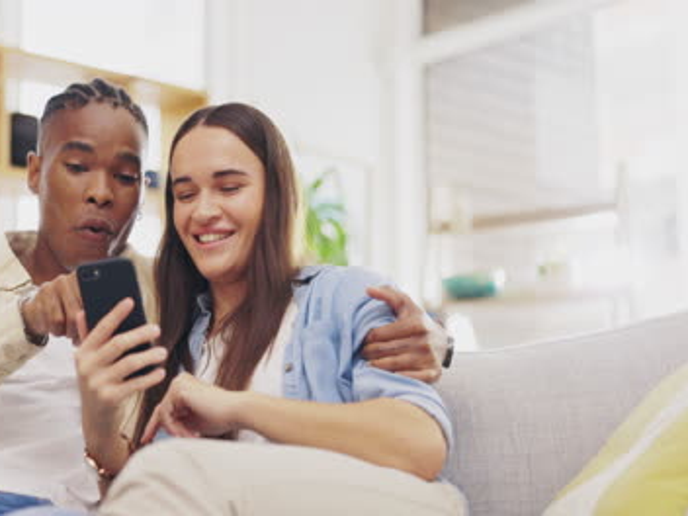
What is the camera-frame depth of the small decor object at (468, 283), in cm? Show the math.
Edges: (442, 287), (503, 281)
Real size across the view ≈ 31.6 cm
Size in the image = √((503 − 442)² + (287 − 281)²) = 61 px
Focal length ≈ 1020 px
Distance from the camera = focal length × real size / size in the image = 1020 × 31.6 / 61 = 528.4 cm
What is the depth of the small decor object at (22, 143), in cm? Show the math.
Edges: (23, 113), (23, 168)
Real size across the view ≈ 21.0 cm
Size in the image = 168 − 113 = 55 px
Distance from the camera = focal length × real size / size in the image = 1020 × 21.0 / 55 = 389.5 cm
